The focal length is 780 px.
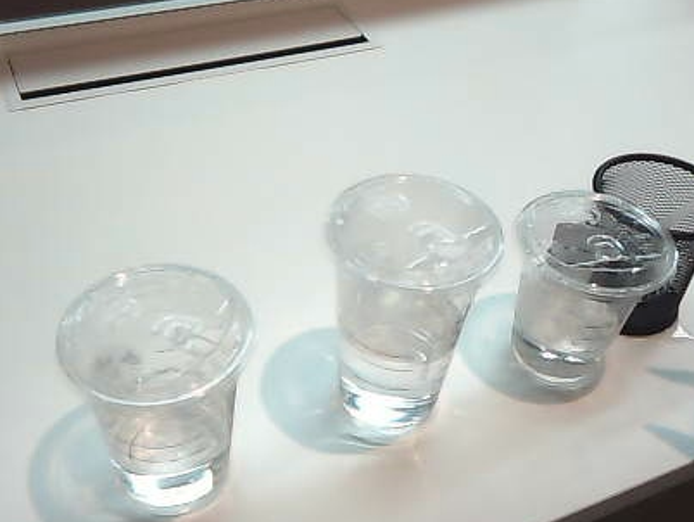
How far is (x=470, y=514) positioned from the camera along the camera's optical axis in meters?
0.461

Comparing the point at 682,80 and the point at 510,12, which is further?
the point at 510,12

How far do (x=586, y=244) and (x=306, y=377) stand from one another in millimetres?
199

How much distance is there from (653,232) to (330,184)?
287mm

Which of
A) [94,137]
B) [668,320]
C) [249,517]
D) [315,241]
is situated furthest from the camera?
[94,137]

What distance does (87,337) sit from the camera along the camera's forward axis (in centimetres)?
37.9

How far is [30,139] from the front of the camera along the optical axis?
70.6 cm

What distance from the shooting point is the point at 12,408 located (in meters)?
0.491

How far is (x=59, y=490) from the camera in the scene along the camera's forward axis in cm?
45.2

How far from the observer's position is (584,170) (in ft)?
2.386

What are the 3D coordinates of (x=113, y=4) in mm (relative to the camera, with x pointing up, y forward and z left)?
(286, 869, 261)

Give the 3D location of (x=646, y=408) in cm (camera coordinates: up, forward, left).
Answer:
(-9.8, 52.9, -19.8)

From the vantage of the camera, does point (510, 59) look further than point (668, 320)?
Yes

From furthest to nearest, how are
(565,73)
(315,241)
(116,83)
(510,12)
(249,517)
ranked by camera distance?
(510,12) > (565,73) > (116,83) > (315,241) > (249,517)

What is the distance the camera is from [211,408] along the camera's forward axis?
0.387 m

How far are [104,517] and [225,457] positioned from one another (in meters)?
0.077

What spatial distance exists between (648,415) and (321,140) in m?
0.374

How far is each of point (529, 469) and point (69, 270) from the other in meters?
0.357

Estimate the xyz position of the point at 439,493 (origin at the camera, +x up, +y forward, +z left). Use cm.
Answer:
(-13.9, 47.0, -5.5)

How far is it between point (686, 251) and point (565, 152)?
9.33 inches

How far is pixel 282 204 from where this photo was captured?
0.662 m

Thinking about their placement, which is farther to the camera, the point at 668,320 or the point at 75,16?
the point at 75,16

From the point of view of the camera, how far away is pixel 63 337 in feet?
1.237
